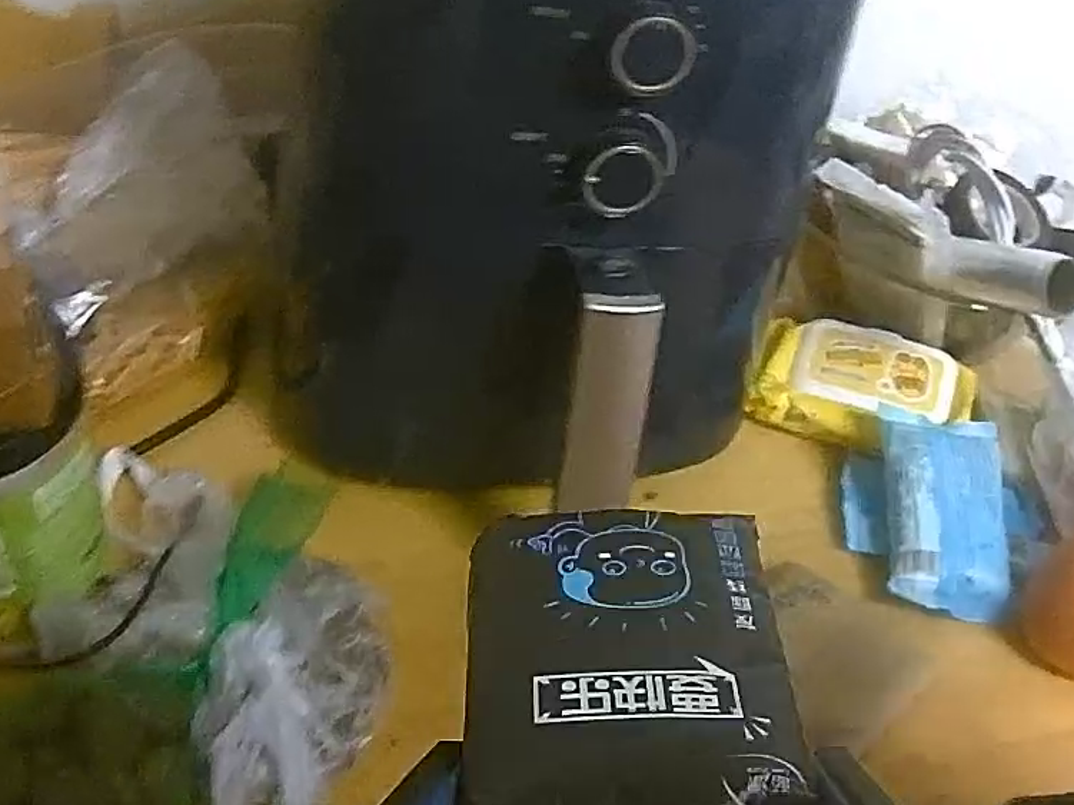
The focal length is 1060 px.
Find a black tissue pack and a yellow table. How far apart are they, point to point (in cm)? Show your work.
Black tissue pack: pixel (638, 689), depth ≈ 13.1 cm
Yellow table: pixel (393, 574), depth ≈ 46.5 cm
Difference across the image ≈ 11.1 cm
Depth difference = 46.5 − 13.1 = 33.4 cm
Distance = √(difference across the image² + depth difference²) = √(11.1² + 33.4²) = 35.2 cm
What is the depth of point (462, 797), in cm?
12.2
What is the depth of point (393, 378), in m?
0.451
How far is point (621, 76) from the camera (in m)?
0.356
